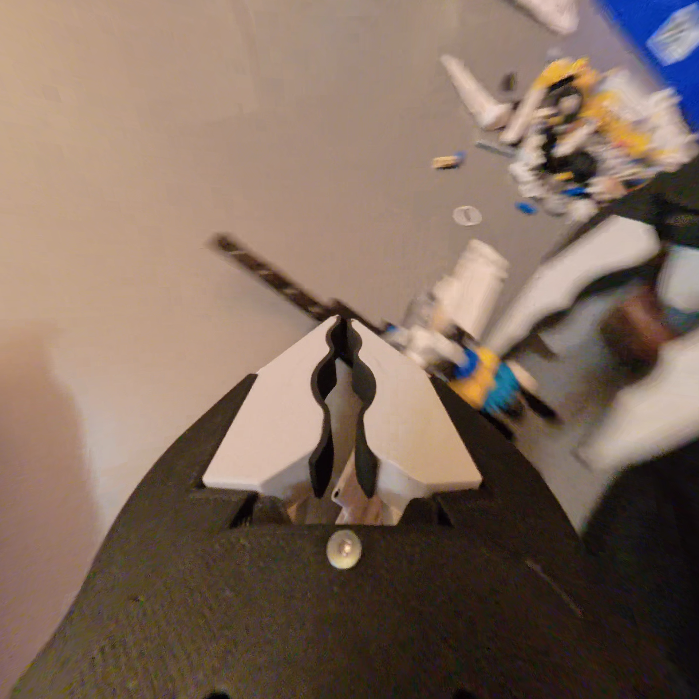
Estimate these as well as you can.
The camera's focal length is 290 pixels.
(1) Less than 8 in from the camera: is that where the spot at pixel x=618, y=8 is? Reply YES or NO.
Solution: NO
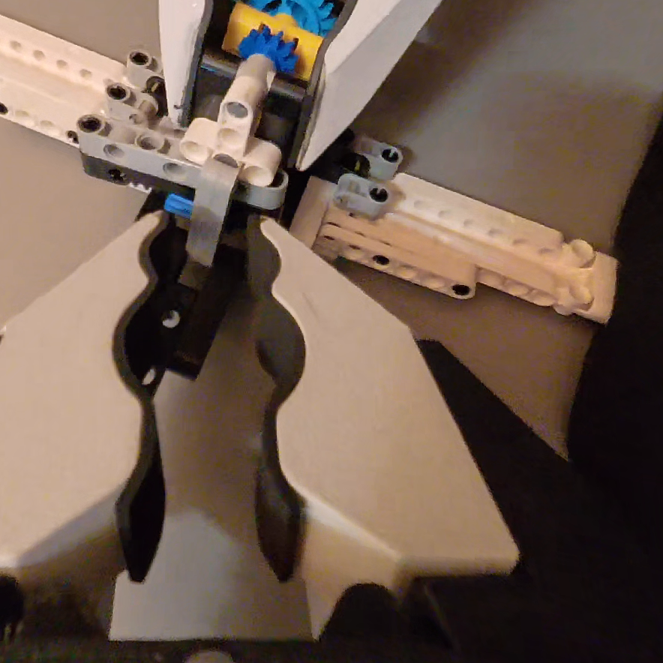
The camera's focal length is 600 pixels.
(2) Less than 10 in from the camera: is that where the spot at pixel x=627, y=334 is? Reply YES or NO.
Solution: YES
